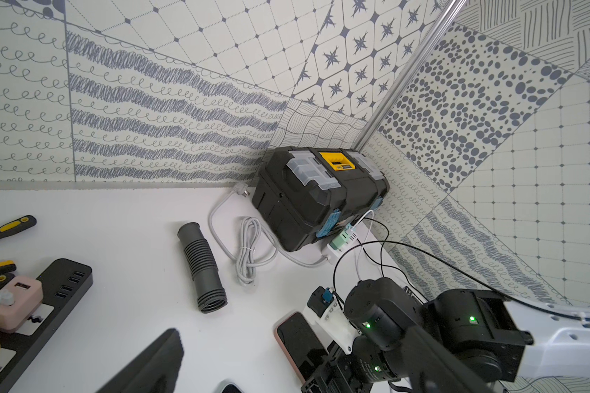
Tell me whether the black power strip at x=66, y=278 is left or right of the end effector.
left
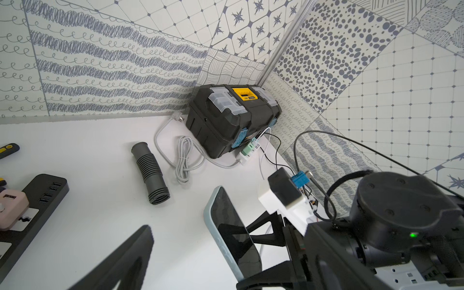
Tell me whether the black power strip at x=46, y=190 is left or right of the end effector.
left
